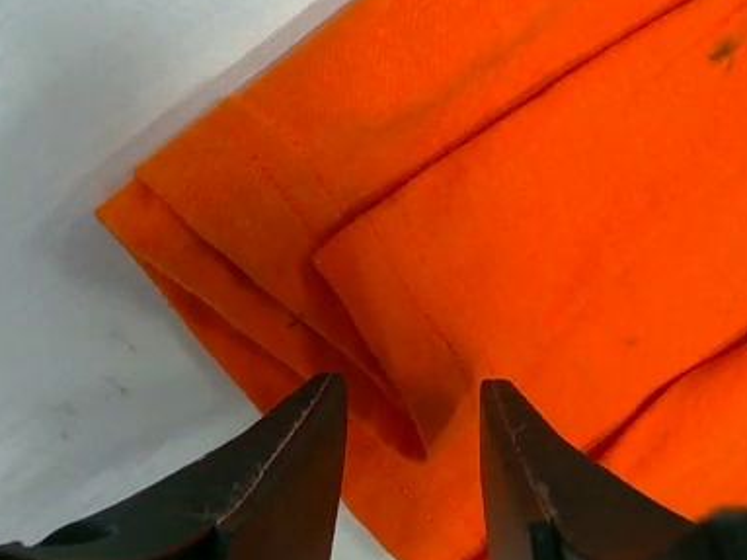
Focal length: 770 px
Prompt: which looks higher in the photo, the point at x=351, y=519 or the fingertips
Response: the fingertips

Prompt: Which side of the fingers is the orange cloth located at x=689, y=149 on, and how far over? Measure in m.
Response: right: 0.065 metres

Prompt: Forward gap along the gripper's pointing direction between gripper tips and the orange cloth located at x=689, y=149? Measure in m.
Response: 0.064 metres

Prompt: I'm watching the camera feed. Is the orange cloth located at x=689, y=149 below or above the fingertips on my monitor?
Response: above

